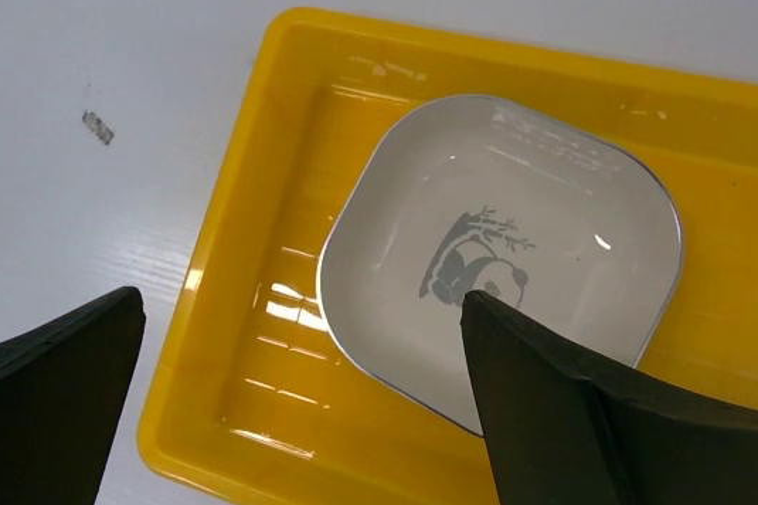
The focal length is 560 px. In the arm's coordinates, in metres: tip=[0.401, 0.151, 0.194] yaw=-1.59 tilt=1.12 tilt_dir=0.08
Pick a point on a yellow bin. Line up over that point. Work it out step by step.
Yellow bin: pixel (227, 319)
Spot straight below the gripper: (365, 331)
Gap right in the picture: about -0.077 m
Gap up in the picture: about 0.008 m
Picture right, in the arm's axes = (cos(yaw), sin(yaw)) = (cos(-1.59), sin(-1.59)) = (-0.019, -1.000)
Picture up, in the arm's axes = (-sin(yaw), cos(yaw)) = (1.000, -0.019)
Move = gap right * picture right + gap up * picture up = -0.077 * (-0.019, -1.000) + 0.008 * (1.000, -0.019) = (0.009, 0.077) m
New position = tip + move = (0.401, 0.151) + (0.009, 0.077) = (0.410, 0.228) m
Distance to move = sqrt(0.009^2 + 0.077^2) = 0.078 m
Lined up to begin with (within 0.02 m)? 0.078 >= 0.02, so no
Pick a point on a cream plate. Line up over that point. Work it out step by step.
Cream plate: pixel (522, 263)
Spot straight below the gripper: (365, 331)
Gap right in the picture: about 0.079 m
Gap up in the picture: about 0.036 m
Picture right, in the arm's axes = (cos(yaw), sin(yaw)) = (cos(-1.59), sin(-1.59)) = (-0.019, -1.000)
Picture up, in the arm's axes = (-sin(yaw), cos(yaw)) = (1.000, -0.019)
Move = gap right * picture right + gap up * picture up = 0.079 * (-0.019, -1.000) + 0.036 * (1.000, -0.019) = (0.034, -0.080) m
New position = tip + move = (0.401, 0.151) + (0.034, -0.080) = (0.435, 0.071) m
Distance to move = sqrt(0.034^2 + (-0.080)^2) = 0.087 m
Lined up to begin with (within 0.02 m)? 0.087 >= 0.02, so no
